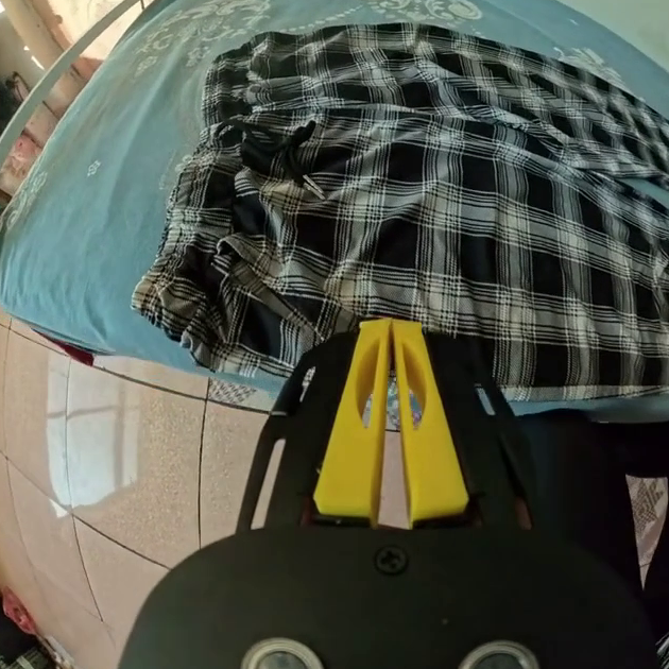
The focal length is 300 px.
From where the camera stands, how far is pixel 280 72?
0.286 meters

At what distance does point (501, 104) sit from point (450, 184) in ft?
0.545

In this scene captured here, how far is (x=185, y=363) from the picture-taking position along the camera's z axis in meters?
0.272

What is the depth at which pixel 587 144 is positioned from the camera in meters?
0.260

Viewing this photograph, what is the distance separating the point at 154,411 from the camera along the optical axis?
2.745ft

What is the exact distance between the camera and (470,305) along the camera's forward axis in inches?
9.21

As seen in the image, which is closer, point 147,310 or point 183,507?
point 147,310

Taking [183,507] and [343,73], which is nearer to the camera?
[343,73]

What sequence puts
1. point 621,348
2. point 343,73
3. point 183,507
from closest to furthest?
point 621,348, point 343,73, point 183,507

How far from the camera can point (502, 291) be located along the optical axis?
0.235 meters

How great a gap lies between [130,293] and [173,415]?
0.696 m

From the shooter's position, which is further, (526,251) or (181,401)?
(181,401)

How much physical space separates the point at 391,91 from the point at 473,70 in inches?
5.78

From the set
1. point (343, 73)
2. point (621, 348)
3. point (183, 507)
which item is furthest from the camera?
point (183, 507)

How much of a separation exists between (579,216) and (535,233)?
7.7 cm

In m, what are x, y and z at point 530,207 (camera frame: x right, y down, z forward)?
(0.199, -0.135, 0.249)

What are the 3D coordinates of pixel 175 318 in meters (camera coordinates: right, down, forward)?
(-0.127, -0.013, 0.223)

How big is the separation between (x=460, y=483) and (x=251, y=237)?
24.7 centimetres

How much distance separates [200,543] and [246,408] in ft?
1.632

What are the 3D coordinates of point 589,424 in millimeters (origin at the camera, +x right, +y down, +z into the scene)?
(257, 95, 223)

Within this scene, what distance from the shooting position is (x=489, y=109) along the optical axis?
255 millimetres

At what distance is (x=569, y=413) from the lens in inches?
9.16

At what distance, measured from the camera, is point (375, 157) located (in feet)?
0.848
